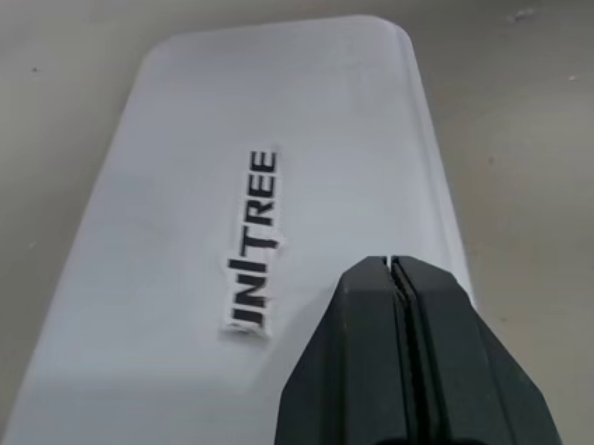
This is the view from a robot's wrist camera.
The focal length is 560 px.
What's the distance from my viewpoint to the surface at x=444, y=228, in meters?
0.120

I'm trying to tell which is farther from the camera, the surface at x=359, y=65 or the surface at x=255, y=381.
surface at x=359, y=65

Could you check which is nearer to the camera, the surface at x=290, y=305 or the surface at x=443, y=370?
surface at x=443, y=370

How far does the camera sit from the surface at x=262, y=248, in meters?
0.113

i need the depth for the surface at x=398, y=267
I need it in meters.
0.092

